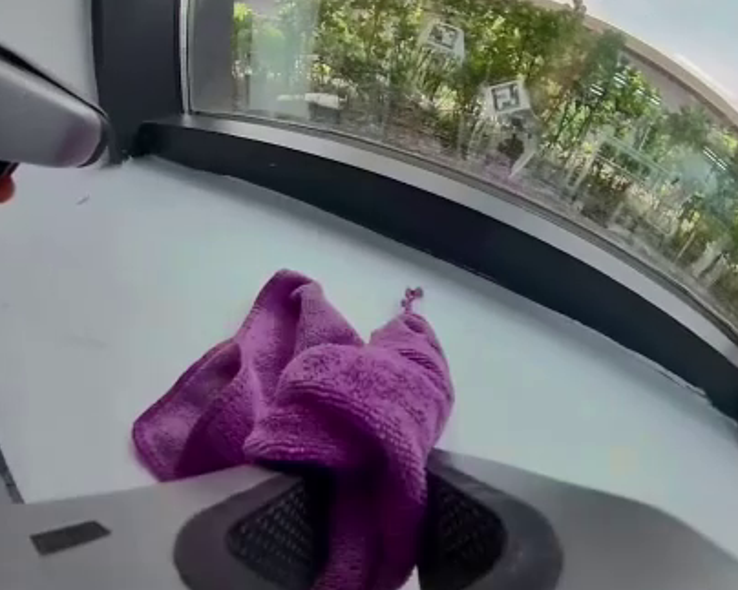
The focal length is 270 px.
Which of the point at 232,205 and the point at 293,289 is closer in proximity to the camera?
the point at 293,289

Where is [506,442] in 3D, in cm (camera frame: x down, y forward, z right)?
(8.0, 13.0, 7.5)

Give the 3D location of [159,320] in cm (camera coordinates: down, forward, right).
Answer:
(1.5, 15.4, -13.4)

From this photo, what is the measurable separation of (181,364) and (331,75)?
0.329 metres

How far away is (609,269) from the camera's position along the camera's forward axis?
18.6 cm

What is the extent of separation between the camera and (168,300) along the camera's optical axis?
166 millimetres

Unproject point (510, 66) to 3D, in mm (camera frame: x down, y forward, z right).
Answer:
(-212, 197, 128)

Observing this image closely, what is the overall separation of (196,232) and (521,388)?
282mm

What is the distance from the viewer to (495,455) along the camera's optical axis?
124mm

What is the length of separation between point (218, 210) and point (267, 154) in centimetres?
7.5

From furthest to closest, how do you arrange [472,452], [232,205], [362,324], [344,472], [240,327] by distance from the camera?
1. [232,205]
2. [362,324]
3. [240,327]
4. [472,452]
5. [344,472]

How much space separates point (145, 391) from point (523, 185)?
1.127ft

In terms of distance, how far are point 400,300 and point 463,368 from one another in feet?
0.211

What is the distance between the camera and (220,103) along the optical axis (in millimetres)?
355

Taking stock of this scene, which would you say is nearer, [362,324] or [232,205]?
[362,324]

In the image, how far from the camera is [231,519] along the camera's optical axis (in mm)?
48

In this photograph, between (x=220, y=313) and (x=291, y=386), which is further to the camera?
(x=220, y=313)

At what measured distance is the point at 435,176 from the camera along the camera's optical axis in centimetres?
24.6

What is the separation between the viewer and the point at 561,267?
0.623ft

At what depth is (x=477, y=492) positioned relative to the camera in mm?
60

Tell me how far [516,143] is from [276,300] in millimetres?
259

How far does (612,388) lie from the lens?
0.533 feet

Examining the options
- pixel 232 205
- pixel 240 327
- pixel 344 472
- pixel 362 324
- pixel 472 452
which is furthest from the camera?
pixel 232 205
